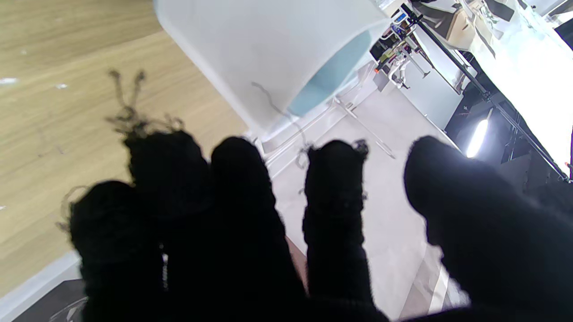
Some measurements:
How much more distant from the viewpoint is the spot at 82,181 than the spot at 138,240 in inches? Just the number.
7.4

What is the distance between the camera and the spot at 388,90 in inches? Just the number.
42.8

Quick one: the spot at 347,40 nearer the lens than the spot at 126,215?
no

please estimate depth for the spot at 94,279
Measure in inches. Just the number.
3.0

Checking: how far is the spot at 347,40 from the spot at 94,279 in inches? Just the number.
5.1

